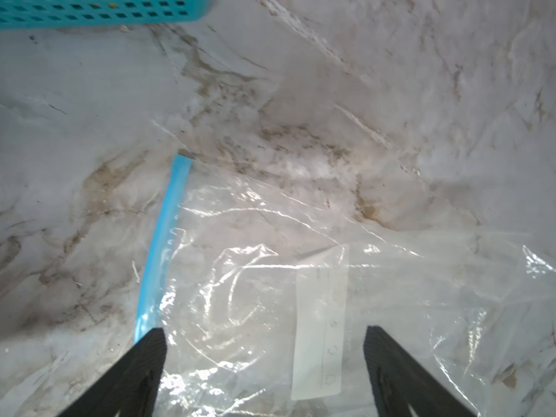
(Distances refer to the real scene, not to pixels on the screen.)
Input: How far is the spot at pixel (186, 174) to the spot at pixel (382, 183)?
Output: 18.3 cm
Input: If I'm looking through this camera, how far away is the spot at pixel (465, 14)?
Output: 23.8 cm
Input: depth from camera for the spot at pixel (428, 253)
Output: 24.9 cm
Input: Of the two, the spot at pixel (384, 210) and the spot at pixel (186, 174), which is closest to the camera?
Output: The spot at pixel (186, 174)
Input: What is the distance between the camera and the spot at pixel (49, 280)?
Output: 17.7 cm
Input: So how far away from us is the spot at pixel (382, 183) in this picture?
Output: 23.2 cm
